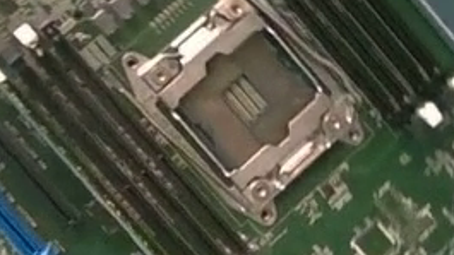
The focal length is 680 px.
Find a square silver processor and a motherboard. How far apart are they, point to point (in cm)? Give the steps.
Square silver processor: at (240, 93), depth ≈ 31.5 cm
Motherboard: at (134, 83), depth ≈ 31.1 cm
Difference across the image ≈ 5.0 cm
Depth difference = 31.5 - 31.1 = 0.4 cm
Straight-line distance = √(difference across the image² + depth difference²) = √(5.0² + 0.4²) = 5.0 cm
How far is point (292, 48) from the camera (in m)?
0.316
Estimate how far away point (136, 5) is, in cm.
31.3
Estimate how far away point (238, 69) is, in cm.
31.3
